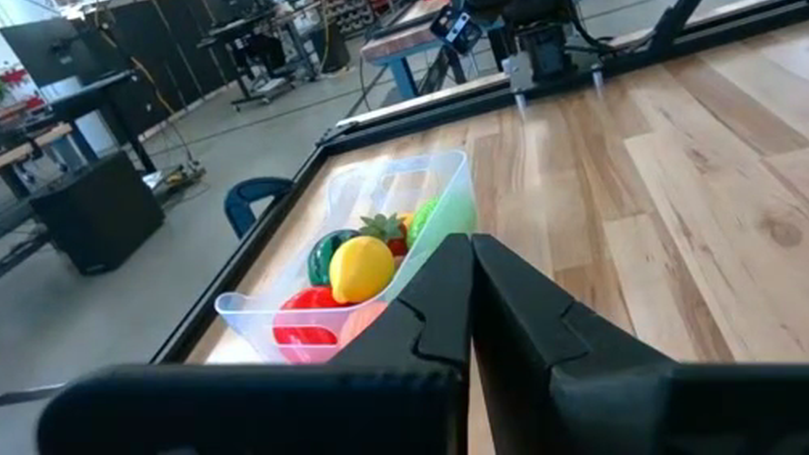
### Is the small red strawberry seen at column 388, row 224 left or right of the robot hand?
Left

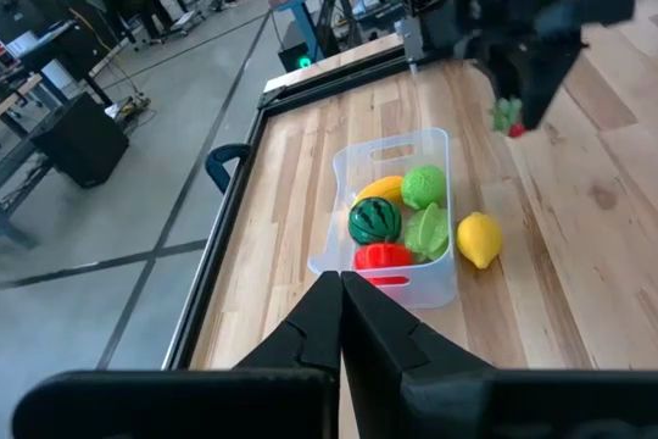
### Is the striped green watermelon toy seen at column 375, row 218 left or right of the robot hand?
Right

